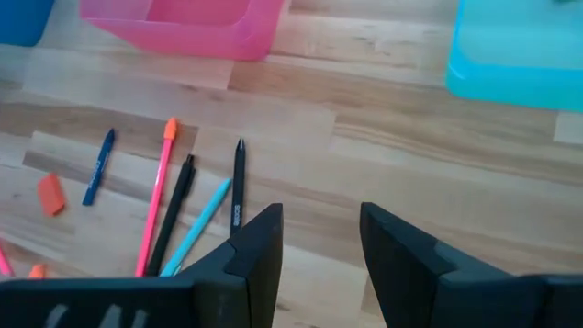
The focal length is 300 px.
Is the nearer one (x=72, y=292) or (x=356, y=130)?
(x=72, y=292)

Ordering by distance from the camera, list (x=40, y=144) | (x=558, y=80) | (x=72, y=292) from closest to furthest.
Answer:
(x=72, y=292), (x=558, y=80), (x=40, y=144)

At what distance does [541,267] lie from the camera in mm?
212

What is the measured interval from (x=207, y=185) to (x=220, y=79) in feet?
0.37

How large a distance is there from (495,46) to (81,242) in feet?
1.47

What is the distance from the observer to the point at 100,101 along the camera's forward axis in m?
0.36

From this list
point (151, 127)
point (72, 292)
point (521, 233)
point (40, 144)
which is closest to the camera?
point (72, 292)

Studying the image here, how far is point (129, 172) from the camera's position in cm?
32.5

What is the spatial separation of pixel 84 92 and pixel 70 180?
0.11m

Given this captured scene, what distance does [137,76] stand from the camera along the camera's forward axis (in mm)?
348

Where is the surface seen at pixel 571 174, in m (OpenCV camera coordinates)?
(0.211, 0.008, 0.218)

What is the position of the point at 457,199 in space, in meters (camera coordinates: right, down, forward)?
(0.133, 0.029, 0.236)

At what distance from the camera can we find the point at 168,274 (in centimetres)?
28.5

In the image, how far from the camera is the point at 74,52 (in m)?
0.38

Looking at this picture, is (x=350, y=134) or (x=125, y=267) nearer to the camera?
(x=350, y=134)

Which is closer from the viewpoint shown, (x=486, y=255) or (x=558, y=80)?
(x=558, y=80)

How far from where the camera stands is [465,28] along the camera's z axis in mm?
259

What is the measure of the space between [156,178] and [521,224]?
33.1cm

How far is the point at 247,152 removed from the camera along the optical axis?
293mm

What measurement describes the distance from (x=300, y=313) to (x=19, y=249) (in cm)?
33.4

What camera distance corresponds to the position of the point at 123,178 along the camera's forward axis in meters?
0.33

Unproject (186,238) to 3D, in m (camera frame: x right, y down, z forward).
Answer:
(-0.100, 0.071, 0.287)

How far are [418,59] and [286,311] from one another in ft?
0.82
